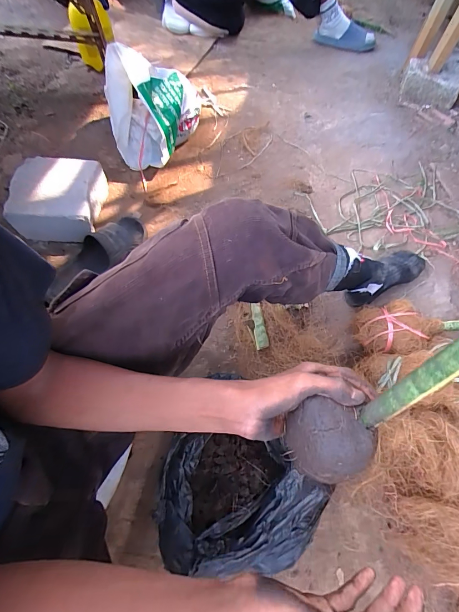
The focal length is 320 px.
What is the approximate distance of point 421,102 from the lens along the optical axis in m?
1.100

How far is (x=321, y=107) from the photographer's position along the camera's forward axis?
3.680 feet

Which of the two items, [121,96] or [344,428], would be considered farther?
[121,96]

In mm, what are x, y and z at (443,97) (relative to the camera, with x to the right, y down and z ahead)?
(801, -784, 1065)

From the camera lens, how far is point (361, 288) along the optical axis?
0.666 m

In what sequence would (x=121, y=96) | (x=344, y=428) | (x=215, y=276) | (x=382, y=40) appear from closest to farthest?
1. (x=344, y=428)
2. (x=215, y=276)
3. (x=121, y=96)
4. (x=382, y=40)

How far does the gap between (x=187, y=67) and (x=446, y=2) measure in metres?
0.974

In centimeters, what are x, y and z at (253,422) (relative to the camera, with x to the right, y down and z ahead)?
(2.6, 11.6, 33.2)

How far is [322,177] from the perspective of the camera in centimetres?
93.7

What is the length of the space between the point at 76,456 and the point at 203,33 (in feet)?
5.286

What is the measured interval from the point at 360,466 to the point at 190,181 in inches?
33.86

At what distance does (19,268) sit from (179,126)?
2.389ft

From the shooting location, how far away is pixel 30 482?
0.398 metres

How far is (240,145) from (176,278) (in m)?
0.802

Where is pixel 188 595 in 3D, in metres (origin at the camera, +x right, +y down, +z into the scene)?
(-0.032, 0.240, 0.293)

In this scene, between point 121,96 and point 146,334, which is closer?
point 146,334

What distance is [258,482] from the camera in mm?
539

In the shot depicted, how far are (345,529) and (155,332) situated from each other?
19.05 inches

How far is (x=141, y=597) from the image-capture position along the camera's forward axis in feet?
0.983

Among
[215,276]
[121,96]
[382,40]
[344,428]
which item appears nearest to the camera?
[344,428]

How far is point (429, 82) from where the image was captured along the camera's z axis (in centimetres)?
106.4

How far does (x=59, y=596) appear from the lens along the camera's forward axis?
0.311 metres

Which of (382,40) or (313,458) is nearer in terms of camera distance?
(313,458)
